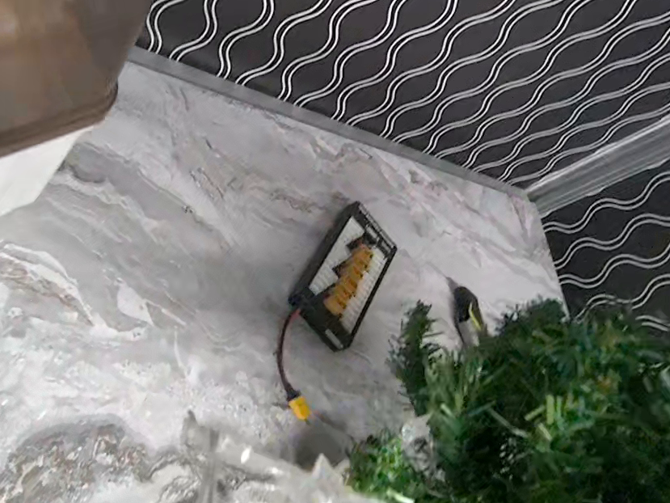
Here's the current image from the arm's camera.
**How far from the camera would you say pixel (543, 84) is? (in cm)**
72.2 centimeters from the camera.

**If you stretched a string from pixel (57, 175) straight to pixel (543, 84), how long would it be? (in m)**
approx 0.579 meters

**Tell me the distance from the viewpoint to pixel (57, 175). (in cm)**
Roughly 38.8 centimeters.

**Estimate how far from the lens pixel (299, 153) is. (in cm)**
Close to 58.9 centimeters.

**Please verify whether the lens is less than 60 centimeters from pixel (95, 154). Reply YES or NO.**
YES

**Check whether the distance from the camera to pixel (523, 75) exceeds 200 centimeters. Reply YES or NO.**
NO

